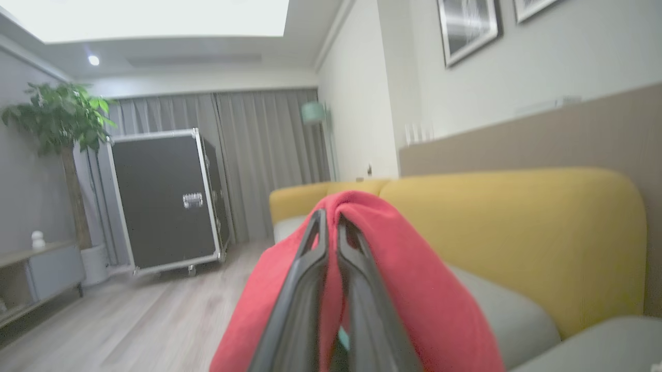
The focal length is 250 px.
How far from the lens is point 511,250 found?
0.773 m

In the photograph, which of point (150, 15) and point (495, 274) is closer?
point (495, 274)

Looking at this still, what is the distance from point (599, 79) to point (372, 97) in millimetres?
1447

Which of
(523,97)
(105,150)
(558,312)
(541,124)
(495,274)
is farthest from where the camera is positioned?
(105,150)

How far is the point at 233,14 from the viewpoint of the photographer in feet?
7.736

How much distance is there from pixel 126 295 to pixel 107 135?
1.671 meters

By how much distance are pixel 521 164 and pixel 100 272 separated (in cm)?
341.6

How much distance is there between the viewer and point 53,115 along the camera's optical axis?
207.5 centimetres

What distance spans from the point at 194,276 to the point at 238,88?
2409 mm

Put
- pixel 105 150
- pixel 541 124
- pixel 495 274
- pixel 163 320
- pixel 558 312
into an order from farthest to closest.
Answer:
pixel 105 150, pixel 163 320, pixel 541 124, pixel 495 274, pixel 558 312

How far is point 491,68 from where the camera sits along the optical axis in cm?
136.5

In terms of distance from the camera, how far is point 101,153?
9.577 ft

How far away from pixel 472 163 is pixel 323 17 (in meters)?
2.239

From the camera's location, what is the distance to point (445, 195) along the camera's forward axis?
106.2cm

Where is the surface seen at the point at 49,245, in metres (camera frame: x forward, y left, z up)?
(1.847, 2.185, -0.373)

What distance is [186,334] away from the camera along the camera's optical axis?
1.346 metres

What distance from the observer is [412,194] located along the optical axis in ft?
4.251

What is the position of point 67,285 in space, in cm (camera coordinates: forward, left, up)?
(187.9, 207.0, -69.8)

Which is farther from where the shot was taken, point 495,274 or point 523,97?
point 523,97

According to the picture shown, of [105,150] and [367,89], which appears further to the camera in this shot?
[105,150]

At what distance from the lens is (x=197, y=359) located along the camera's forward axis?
3.718 feet

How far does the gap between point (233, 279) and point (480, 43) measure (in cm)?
236.0

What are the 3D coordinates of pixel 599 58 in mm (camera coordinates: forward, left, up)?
(917, -1044, 542)
